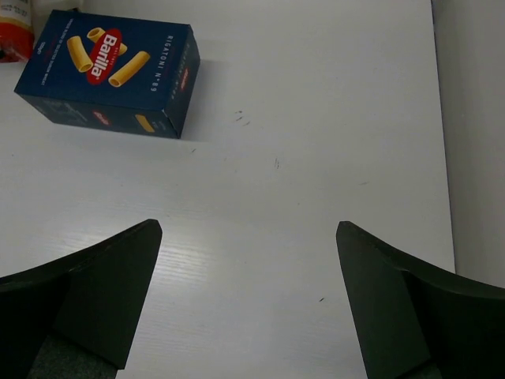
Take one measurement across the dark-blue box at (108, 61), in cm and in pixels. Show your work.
Physical size ≈ 15.2 cm
Edge pixels: (101, 129), (114, 17)
Size in the image = √((114 − 101)² + (129 − 17)²) = 113 px
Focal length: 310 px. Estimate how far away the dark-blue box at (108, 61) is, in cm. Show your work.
Distance from the camera = focal length × physical size ÷ size in the image = 310 × 15.2 ÷ 113 = 41.7 cm
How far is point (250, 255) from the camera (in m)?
0.386
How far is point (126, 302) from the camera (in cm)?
11.2
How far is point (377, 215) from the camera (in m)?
0.399
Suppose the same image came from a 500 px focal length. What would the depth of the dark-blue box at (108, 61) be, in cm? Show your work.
Distance from the camera = focal length × physical size ÷ size in the image = 500 × 15.2 ÷ 113 = 67.3 cm
